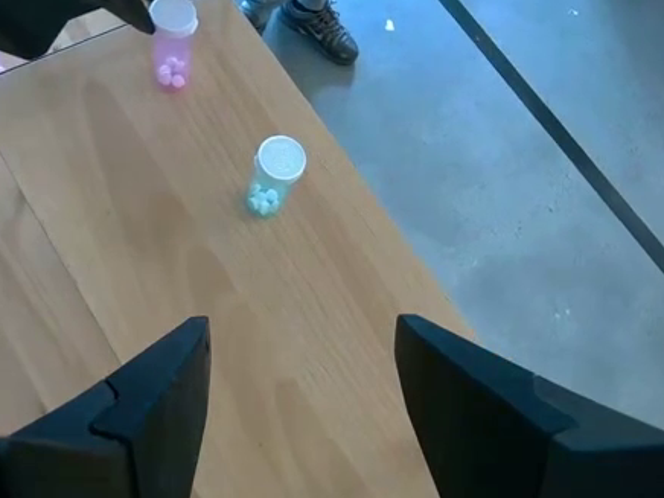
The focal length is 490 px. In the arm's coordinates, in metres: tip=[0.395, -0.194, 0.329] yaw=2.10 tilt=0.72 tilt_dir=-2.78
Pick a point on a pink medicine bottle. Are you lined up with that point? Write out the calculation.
Pink medicine bottle: pixel (172, 32)
Where the gripper would land if it went straight down: (236, 392)
Gap right in the picture ≈ -0.048 m
Gap up in the picture ≈ 0.197 m
Picture right, in the arm's axes = (cos(yaw), sin(yaw)) = (cos(2.10), sin(2.10)) = (-0.505, 0.863)
Picture up, in the arm's axes = (-sin(yaw), cos(yaw)) = (-0.863, -0.505)
Move = gap right × picture right + gap up × picture up = -0.048 × (-0.505, 0.863) + 0.197 × (-0.863, -0.505) = (-0.146, -0.141) m
Target = tip + move = (0.395, -0.194) + (-0.146, -0.141) = (0.249, -0.335) m
Length of the move = √((-0.146)² + (-0.141)²) = 0.203 m
Lined up (within 0.02 m)? 0.203 ≥ 0.02, so no
